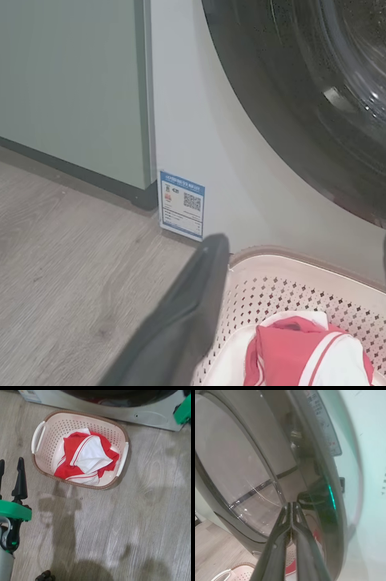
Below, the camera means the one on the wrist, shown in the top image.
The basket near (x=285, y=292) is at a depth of 0.51 meters.
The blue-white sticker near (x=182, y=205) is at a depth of 0.63 meters.
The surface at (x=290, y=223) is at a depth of 0.54 meters.
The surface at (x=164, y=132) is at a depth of 0.55 meters.
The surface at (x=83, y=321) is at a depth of 0.60 meters.
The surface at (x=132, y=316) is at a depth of 0.60 meters.
